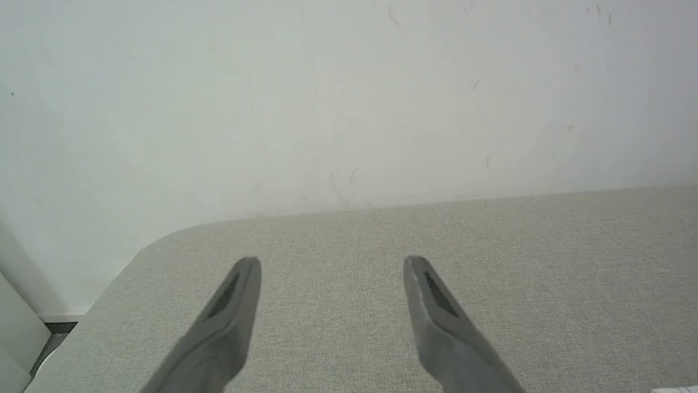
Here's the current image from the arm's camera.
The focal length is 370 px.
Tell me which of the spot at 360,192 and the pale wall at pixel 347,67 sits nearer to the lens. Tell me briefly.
The pale wall at pixel 347,67 sits closer.
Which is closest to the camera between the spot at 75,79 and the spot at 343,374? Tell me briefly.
The nearer one is the spot at 343,374.
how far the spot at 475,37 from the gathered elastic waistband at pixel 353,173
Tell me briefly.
I don't see any gathered elastic waistband in this image.
